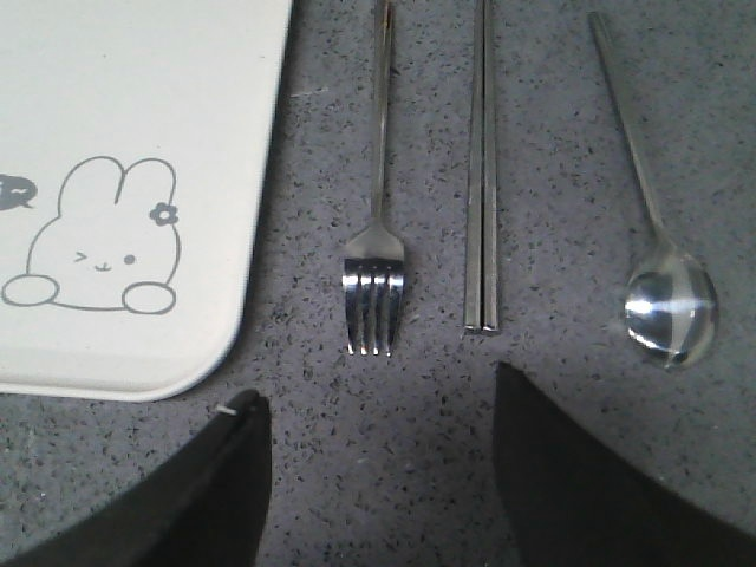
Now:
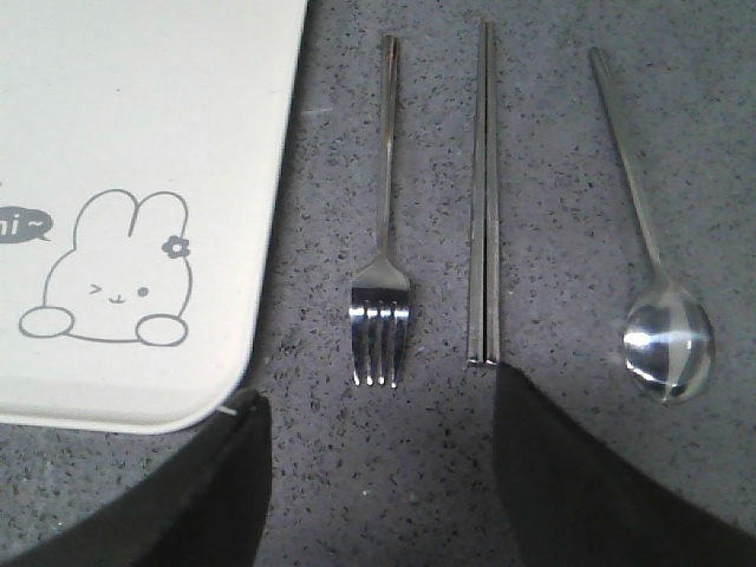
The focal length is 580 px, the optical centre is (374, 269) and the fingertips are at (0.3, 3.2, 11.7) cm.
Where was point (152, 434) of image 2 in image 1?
[139, 401]
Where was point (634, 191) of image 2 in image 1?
[636, 156]
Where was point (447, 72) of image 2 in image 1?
[443, 37]
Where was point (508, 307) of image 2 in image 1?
[506, 274]
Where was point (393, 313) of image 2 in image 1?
[388, 281]
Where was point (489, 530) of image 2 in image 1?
[487, 499]
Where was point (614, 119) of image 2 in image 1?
[615, 84]
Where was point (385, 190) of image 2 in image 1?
[379, 156]
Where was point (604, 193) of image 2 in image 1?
[604, 158]
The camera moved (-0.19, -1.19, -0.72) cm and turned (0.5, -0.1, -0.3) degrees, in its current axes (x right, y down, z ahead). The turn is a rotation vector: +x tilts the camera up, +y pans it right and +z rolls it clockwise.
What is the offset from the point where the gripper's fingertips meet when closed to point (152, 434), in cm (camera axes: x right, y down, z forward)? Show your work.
Match in image 1: (139, 401)
Lens distortion: small
With the camera's turn undone = (139, 401) rotated by (-0.5, 0.1, 0.3) degrees = (139, 405)
Parallax in y = 405 - 434 = -29 px
Pixels from centre = 405 - 269 = 136 px
Depth = (focal length * move down - pixels from centre * move ahead) / parallax = (580 * (-1.19) - 136 * (-0.72)) / (-29) = (-690.2 - (-97.92)) / (-29) = -592.28 / (-29) = 20.4 cm
Right of the camera = (x - centre x) * depth / focal length = (152 - 374) * 20.4 / 580 = -7.8 cm
Down from the camera = (y - centre y) * depth / focal length = (434 - 269) * 20.4 / 580 = 5.8 cm
From the fingertips = (right, down, depth) - fingertips = (-7.8, 5.8, 20.4) - (0.3, 3.2, 11.7) = (-8.1, 2.6, 8.7) cm
Would closing now pinch that exact spot? no
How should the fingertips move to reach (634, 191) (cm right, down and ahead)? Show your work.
Match in image 1: (636, 156)
Lens distortion: small
With the camera's turn undone = (636, 156) rotated by (-0.5, 0.1, 0.3) degrees = (637, 163)
Parallax in y = 163 - 191 = -28 px
Pixels from centre = 163 - 269 = -106 px
Depth = (focal length * move down - pixels from centre * move ahead) / parallax = (580 * (-1.19) - (-106) * (-0.72)) / (-28) = (-690.2 - 76.32) / (-28) = -766.52 / (-28) = 27.4 cm
Right of the camera = (x - centre x) * depth / focal length = (634 - 374) * 27.4 / 580 = 12.3 cm
Down from the camera = (y - centre y) * depth / focal length = (191 - 269) * 27.4 / 580 = -3.7 cm
From the fingertips = (right, down, depth) - fingertips = (12.3, -3.7, 27.4) - (0.3, 3.2, 11.7) = (12.0, -6.9, 15.7) cm
Would closing now pinch that exact spot? no
